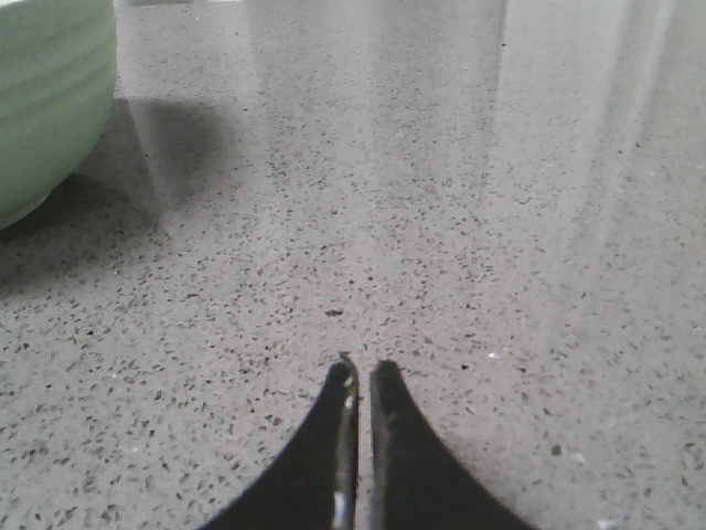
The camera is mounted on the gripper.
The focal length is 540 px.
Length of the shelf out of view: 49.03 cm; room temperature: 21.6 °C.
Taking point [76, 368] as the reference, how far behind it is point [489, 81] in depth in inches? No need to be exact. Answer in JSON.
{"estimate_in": 7}
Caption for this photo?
A pale green rounded object sits at the edge of a speckled grey surface, with dark gripper tips in the foreground.
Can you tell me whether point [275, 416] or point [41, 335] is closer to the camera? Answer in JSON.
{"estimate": "point [275, 416]"}
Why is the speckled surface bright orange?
The speckled surface isn't orange; it's grey with dark flecks.
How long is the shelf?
The shelf is 49.03 cm long.
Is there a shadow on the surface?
Yes, there is a shadow on the surface at the left.
